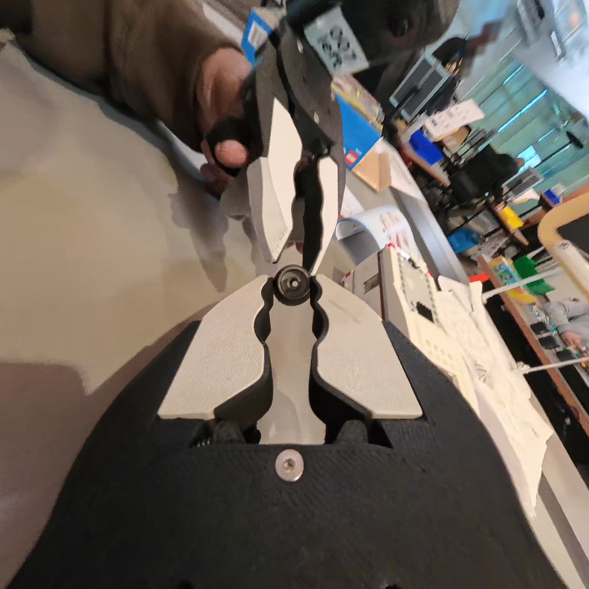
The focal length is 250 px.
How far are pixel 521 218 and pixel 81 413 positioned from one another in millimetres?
6776

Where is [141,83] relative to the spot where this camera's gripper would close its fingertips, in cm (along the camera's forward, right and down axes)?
(6.1, -12.6, -16.7)

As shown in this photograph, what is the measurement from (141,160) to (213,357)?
0.724ft

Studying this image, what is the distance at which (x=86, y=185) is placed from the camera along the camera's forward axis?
0.177 m

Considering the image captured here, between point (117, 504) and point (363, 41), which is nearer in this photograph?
point (117, 504)

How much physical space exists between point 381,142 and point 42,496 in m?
0.913

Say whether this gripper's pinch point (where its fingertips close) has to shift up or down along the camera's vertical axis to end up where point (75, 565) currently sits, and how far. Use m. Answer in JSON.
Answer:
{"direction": "down", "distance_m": 0.051}

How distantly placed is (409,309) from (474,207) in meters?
4.310

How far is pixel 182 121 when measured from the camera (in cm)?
21.6

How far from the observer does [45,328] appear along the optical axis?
0.422ft

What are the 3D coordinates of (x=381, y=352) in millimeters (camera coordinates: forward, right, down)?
(80, 28, 19)

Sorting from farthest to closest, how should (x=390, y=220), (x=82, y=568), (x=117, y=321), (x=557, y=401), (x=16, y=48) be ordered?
(x=557, y=401) > (x=390, y=220) > (x=16, y=48) > (x=117, y=321) > (x=82, y=568)

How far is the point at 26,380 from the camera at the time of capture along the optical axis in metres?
0.116

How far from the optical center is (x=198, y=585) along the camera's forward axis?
0.120 ft

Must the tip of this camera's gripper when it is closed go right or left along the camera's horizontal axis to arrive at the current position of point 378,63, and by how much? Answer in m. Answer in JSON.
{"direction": "right", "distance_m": 0.056}

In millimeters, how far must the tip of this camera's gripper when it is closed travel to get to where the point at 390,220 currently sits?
261

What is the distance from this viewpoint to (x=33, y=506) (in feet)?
0.330

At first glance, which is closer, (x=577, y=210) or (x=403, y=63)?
(x=577, y=210)

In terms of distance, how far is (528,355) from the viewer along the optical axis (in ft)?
4.440

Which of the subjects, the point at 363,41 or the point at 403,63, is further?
the point at 403,63

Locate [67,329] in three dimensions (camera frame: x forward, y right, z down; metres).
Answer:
(0.133, -0.122, 0.019)

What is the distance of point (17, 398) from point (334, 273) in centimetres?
26.1

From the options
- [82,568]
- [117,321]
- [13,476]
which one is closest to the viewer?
[82,568]

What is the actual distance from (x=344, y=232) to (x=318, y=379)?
0.295m

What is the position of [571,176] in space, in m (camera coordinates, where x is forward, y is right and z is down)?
(4.698, 5.275, -2.242)

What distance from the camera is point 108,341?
14.1 centimetres

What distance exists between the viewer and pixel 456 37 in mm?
2352
